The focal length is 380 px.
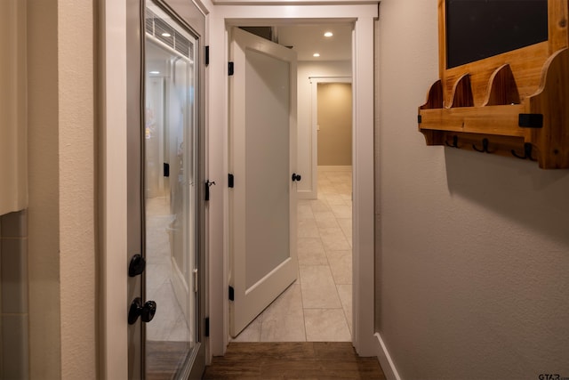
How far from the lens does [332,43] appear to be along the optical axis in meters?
6.05

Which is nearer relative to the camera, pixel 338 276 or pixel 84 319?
pixel 84 319

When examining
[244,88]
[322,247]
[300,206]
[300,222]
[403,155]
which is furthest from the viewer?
[300,206]

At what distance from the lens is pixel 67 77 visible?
0.84m

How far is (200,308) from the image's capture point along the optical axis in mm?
2156

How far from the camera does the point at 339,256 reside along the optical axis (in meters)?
4.45

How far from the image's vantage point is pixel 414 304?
1771 millimetres

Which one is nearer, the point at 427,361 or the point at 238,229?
the point at 427,361

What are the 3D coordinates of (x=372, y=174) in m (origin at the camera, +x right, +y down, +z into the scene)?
(0.55, -0.09, 2.36)

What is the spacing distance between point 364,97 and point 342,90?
9140 mm

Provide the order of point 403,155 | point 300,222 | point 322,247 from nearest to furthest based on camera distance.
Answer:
1. point 403,155
2. point 322,247
3. point 300,222

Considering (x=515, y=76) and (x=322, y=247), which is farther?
(x=322, y=247)

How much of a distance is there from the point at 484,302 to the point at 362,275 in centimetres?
128

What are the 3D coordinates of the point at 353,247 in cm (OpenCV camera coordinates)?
(45, 38, 248)

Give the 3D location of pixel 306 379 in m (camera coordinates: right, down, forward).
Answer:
(0.13, 1.09, 2.18)

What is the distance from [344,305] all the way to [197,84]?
2147 millimetres

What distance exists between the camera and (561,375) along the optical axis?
819 millimetres

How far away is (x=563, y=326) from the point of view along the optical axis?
81 centimetres

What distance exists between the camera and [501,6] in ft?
3.08

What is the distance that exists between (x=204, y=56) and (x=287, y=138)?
1.27 m

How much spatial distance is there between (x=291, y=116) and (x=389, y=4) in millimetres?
1391

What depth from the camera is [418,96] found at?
167cm

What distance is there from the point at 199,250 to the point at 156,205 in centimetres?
72
